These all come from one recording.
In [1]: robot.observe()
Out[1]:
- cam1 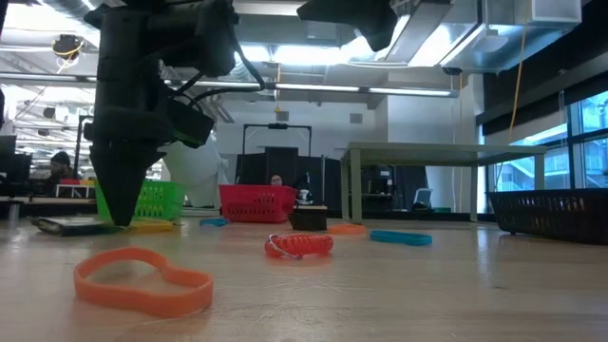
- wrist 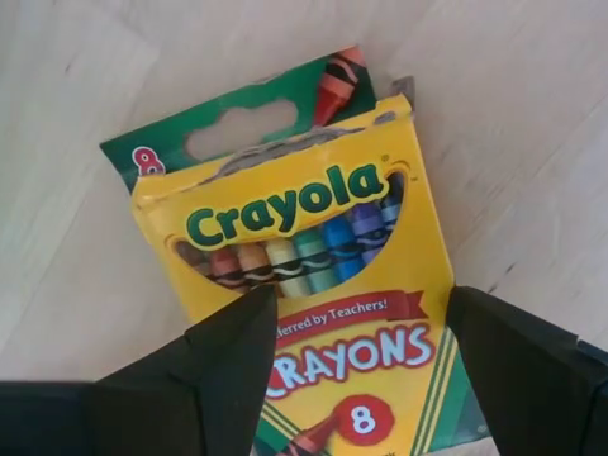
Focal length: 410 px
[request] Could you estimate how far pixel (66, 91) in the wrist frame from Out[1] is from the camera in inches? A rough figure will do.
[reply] Roughly 4 in from the viewpoint.
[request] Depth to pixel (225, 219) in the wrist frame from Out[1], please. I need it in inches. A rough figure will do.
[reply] Roughly 4 in from the viewpoint.
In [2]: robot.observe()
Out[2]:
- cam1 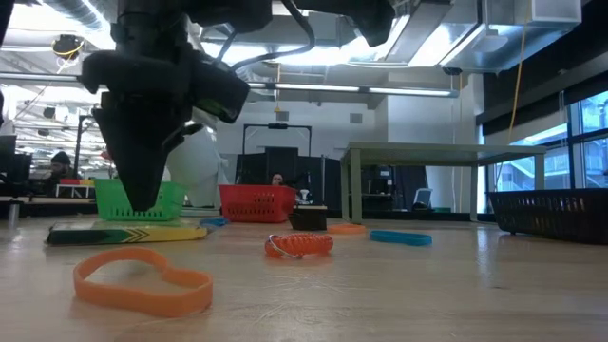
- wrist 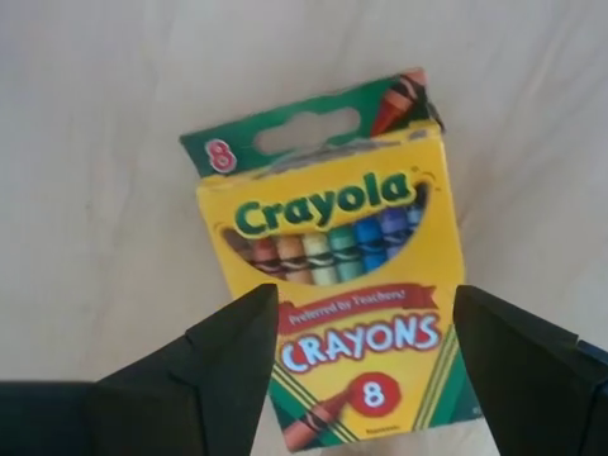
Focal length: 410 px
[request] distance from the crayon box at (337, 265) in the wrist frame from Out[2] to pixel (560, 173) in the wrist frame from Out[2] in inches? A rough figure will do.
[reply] Best guess: 3 in.
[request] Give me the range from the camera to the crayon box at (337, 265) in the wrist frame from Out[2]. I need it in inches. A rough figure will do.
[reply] I'd estimate 4 in.
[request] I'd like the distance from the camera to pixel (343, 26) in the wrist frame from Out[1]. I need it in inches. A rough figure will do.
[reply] Depth: 4 in.
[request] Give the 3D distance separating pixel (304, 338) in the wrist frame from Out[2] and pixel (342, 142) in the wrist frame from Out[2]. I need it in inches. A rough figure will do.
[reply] ~2 in
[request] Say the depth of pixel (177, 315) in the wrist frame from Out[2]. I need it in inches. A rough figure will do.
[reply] Depth: 6 in.
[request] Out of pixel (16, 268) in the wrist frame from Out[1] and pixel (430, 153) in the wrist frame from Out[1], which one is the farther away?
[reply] Pixel (16, 268) in the wrist frame from Out[1].
